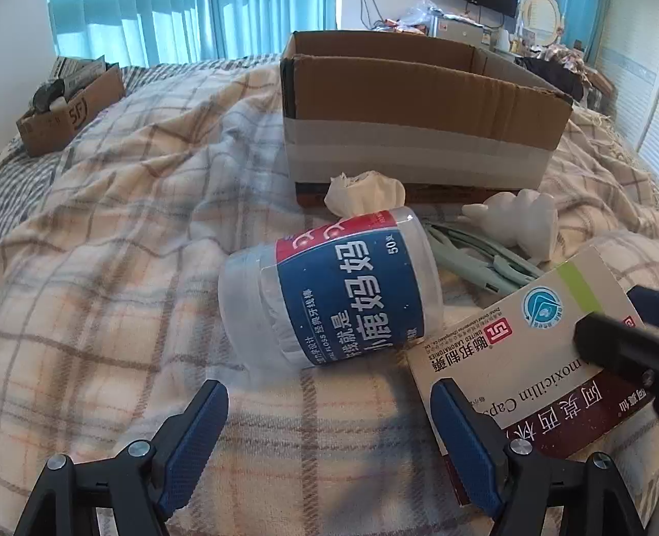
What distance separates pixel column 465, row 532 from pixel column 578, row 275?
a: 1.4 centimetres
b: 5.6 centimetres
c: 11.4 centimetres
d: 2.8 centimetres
c
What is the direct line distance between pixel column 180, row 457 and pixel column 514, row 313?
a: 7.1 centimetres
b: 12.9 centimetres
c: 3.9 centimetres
b
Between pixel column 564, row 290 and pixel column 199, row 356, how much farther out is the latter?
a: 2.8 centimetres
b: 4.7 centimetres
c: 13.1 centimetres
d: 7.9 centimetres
b
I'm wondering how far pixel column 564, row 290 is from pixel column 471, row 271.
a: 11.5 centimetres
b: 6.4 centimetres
b
